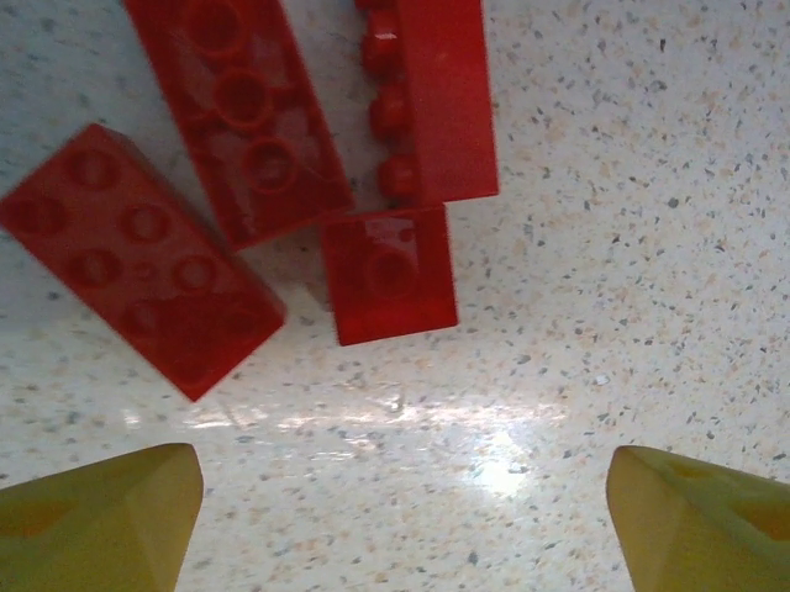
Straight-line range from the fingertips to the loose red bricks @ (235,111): 3 in.
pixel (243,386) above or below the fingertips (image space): Above.
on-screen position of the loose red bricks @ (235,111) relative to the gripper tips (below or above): Above.
